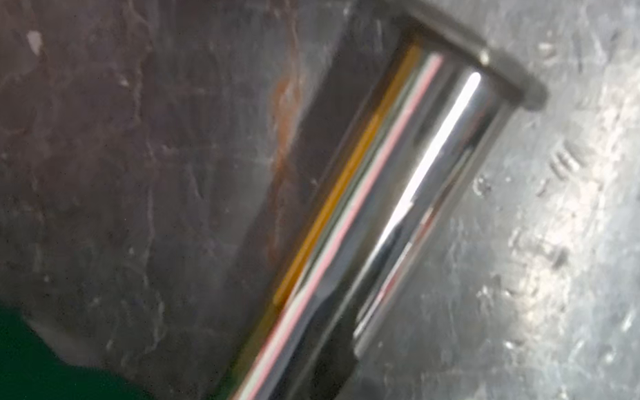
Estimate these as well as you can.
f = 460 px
Q: How far apart are point column 288, row 155 and point column 54, row 279 in real space, point to point? A rough figure will do.
A: 62 mm
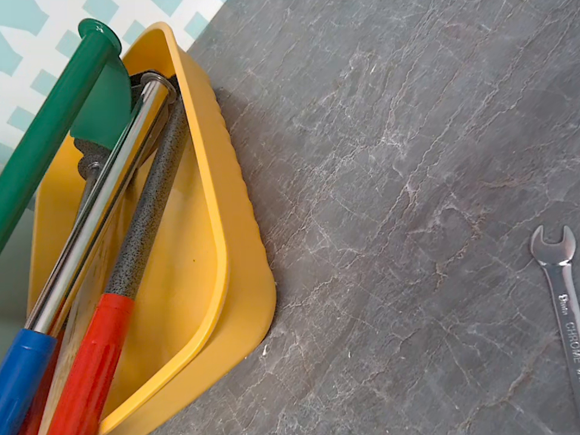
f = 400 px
Q: How far apart are point column 219, row 207 and point column 96, row 201 in real space, point to point? A rough figure will do.
A: 140 mm
